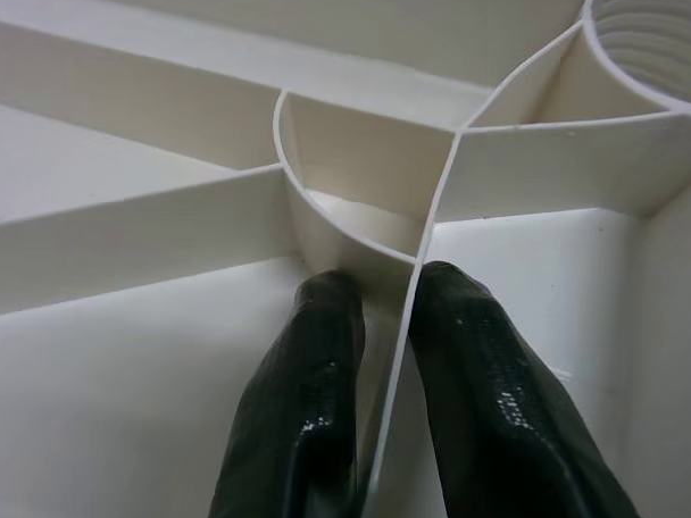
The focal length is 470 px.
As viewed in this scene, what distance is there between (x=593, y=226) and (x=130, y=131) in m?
0.133

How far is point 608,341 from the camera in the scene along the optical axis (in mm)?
104

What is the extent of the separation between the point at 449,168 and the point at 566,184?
0.103 feet

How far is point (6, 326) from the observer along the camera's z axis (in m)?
0.120

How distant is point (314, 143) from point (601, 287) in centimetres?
7.7

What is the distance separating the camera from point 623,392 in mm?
95

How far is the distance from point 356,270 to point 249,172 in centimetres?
3.1

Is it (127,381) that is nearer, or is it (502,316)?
(502,316)

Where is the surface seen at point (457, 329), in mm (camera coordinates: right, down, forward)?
(16, 10, 68)

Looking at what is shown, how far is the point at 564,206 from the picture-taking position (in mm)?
117

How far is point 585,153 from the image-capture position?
10.1 cm

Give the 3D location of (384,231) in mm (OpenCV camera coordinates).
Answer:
(9, -7, 113)

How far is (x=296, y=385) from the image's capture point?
62mm

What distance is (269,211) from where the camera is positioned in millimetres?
106

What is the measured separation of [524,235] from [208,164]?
3.34 inches

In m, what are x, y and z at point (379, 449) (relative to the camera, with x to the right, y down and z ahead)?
(0.005, 0.031, 0.076)

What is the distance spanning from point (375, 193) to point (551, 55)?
53 mm

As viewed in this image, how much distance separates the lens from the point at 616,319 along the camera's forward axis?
108 mm

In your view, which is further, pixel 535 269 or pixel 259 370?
pixel 535 269

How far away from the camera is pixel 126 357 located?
4.52 inches
